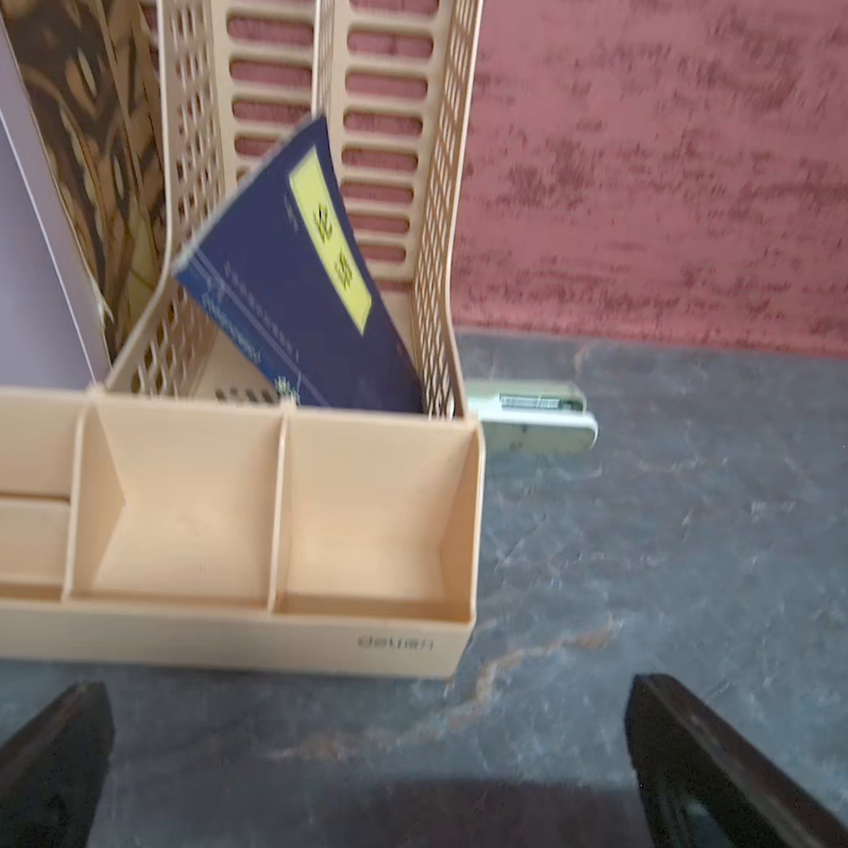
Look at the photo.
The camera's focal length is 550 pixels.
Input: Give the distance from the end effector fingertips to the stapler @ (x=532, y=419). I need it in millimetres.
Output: Distance is 271 mm.
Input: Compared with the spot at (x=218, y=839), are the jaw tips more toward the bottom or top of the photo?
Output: The jaw tips are nearer the top of the photo than the spot at (x=218, y=839).
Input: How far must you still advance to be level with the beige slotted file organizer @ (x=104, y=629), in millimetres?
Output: Around 91 mm forward.
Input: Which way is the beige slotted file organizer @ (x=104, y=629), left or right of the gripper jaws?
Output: Left, I think.
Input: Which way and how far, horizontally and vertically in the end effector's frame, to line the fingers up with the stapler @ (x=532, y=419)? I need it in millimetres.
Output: Aligning the claw with the stapler @ (x=532, y=419) in gripper coordinates takes 102 mm right and 79 mm down.
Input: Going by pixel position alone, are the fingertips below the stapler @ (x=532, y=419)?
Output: Yes.
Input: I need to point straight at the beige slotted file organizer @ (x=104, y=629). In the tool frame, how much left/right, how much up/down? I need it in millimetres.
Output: It's 105 mm left and 86 mm down in the gripper's frame.
